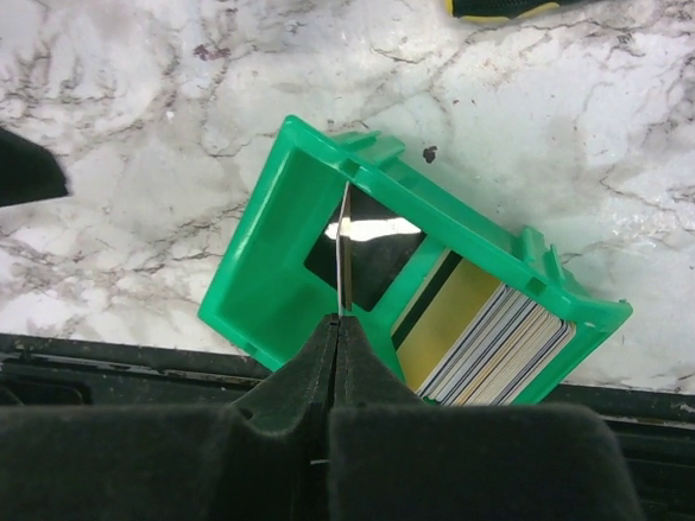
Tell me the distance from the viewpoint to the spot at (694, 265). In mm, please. 231mm.
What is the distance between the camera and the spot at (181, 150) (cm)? 31.2cm.
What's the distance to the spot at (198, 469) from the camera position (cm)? 3.2cm.
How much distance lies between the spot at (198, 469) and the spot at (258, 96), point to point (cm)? 27.7cm.
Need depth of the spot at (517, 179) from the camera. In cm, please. 24.7cm.
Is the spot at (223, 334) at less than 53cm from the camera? Yes.
